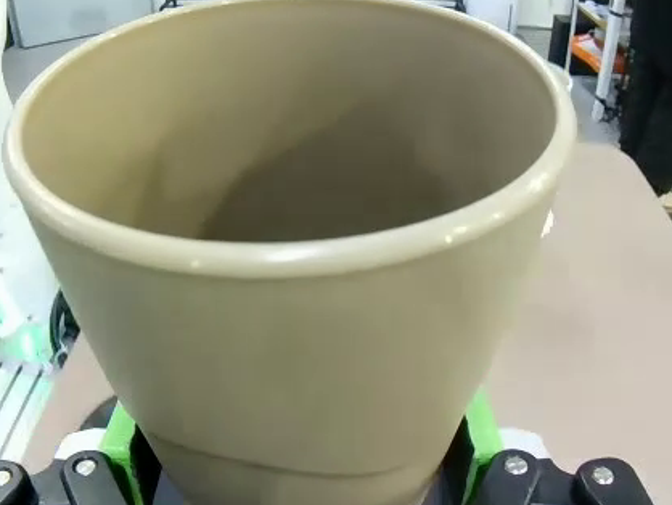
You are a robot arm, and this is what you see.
Q1. Could you figure out which of point (614,325) and point (102,180) is farther away?
A1. point (614,325)

Q2. Estimate the true distance between point (582,174) and point (614,325). (in centimeters) No need to be exact. Don't use digits.
A2. twenty-five centimetres

Q3. Camera-to-point (213,116) range? (in centimeters) No need to be exact. Don't use digits.
A3. twelve centimetres

Q4. Work out how far point (283,156) is from the camera's viewpoint. (in centimeters) No need to be exact. Don't use digits.
A4. thirteen centimetres

Q5. Depth estimate for point (44,381), please. (in centimeters) No need to be exact. Don't use digits.
A5. fifty-nine centimetres

Q6. Please compute the straight-line distance between point (44,381) and point (283,156). (in centimeters) No need to be exact. Don't use digits.
A6. fifty-nine centimetres

Q7. How much further away from here is point (582,174) than point (417,89)? (in centimeters) No need to be exact. Don't use digits.
A7. fifty-five centimetres

